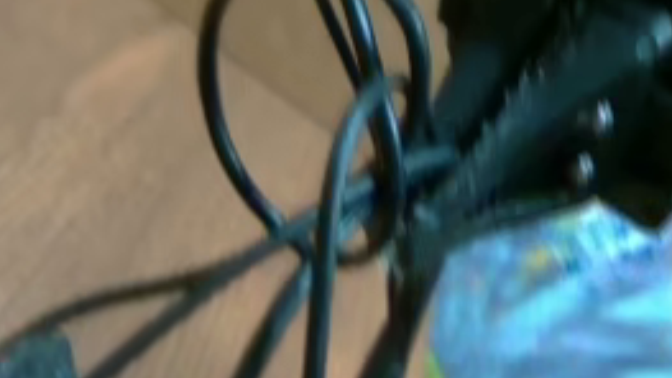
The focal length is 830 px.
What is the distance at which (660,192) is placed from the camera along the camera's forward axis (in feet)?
0.789

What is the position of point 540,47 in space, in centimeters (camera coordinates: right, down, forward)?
(5.6, -3.9, 22.0)

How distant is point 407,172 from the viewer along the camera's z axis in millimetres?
202

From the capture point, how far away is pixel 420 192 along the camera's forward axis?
208 mm

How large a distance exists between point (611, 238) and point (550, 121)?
0.899 metres

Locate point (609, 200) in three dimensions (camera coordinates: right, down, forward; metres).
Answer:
(0.082, 0.003, 0.245)

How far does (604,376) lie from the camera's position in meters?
1.173

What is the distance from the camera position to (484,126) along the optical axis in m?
0.212

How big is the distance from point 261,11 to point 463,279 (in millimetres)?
451

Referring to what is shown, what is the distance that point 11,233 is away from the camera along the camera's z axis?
0.645 metres

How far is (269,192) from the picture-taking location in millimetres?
870

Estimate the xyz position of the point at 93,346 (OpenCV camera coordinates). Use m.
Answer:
(-0.169, 0.109, 0.624)

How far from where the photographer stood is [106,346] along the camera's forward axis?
63.1 centimetres

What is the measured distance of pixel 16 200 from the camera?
66.7 cm
